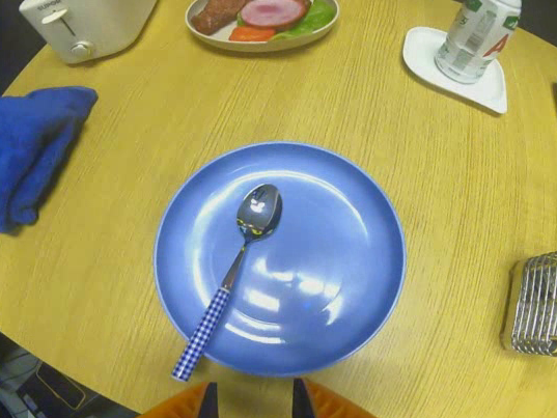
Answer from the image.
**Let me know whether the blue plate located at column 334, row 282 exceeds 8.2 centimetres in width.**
yes

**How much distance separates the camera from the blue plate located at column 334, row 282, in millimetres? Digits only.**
274

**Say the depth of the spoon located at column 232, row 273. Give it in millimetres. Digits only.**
272

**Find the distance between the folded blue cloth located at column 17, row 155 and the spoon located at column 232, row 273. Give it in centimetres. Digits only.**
26.4

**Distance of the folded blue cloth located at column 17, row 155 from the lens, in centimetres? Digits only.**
27.0

